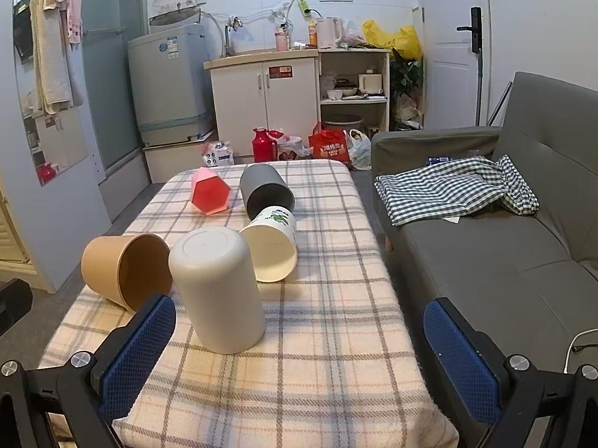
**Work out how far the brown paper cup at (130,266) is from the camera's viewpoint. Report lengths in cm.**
34.1

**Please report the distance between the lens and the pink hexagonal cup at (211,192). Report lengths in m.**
0.476

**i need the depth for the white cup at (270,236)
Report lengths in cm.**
31.9

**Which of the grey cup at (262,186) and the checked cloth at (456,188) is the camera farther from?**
checked cloth

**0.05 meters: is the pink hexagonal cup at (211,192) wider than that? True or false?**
true

